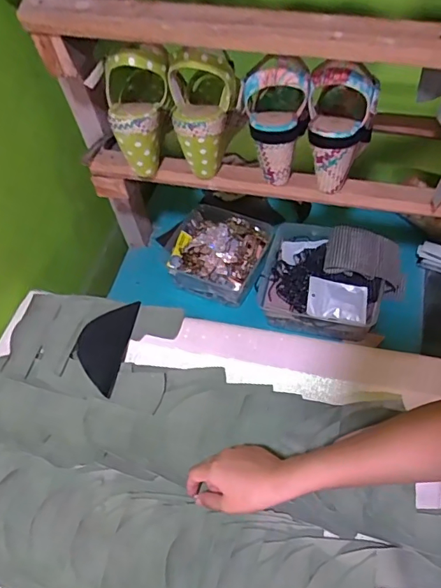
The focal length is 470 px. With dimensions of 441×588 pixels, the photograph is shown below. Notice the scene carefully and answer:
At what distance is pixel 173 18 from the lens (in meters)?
0.533

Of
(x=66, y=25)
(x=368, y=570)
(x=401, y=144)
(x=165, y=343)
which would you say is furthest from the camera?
(x=401, y=144)

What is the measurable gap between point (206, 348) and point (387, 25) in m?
0.415

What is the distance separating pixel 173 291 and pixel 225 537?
0.483 m

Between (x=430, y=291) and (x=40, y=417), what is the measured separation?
2.233 ft

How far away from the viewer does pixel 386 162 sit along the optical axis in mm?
979

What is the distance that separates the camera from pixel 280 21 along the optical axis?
0.505 m

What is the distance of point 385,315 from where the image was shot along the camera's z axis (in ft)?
2.586

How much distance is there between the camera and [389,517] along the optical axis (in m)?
0.493

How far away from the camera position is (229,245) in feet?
2.743

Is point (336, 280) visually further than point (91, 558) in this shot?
Yes

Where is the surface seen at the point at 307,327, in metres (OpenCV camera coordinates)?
(0.146, 0.057, 0.775)

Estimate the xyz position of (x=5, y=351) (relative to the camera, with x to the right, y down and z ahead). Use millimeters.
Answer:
(-284, 81, 657)

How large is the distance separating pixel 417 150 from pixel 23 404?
82.0 cm

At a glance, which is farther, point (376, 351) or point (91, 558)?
point (376, 351)

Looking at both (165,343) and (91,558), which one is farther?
(165,343)

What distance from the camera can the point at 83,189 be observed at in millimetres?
865

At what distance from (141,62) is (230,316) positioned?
41.8cm

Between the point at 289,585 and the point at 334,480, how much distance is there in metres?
0.139

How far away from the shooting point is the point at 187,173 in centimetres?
68.6

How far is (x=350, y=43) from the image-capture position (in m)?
0.496

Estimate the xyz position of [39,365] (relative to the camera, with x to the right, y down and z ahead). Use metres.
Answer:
(-0.239, 0.098, 0.647)

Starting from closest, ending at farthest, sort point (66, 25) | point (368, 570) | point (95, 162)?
point (368, 570) → point (66, 25) → point (95, 162)
